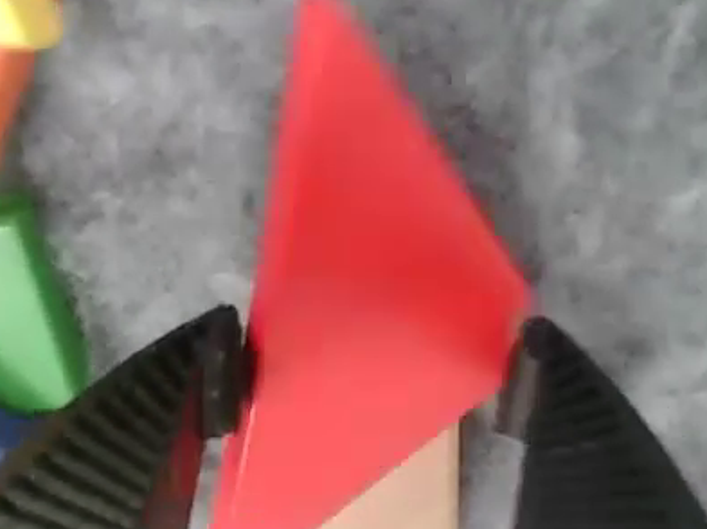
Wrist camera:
checking depth order, point (58, 394) or point (157, 40) nearer the camera?
(A) point (157, 40) (B) point (58, 394)
(A) point (157, 40)
How far does the red triangle at pixel (366, 263) lie from the point of view of this shot?
(A) 108 millimetres (B) 152 millimetres
(A) 108 millimetres
How far is the red triangle at pixel (366, 263) located from point (592, 193)?
(A) 36 millimetres (B) 75 millimetres
(A) 36 millimetres
Length of the straight line joining point (563, 340) and point (157, 40)?
(A) 69 millimetres (B) 39 millimetres (C) 22 millimetres (D) 121 millimetres
(A) 69 millimetres
Where along the depth axis is point (116, 162), counting from the camera?
(A) 117 millimetres (B) 78 millimetres (C) 34 millimetres (D) 52 millimetres
(A) 117 millimetres
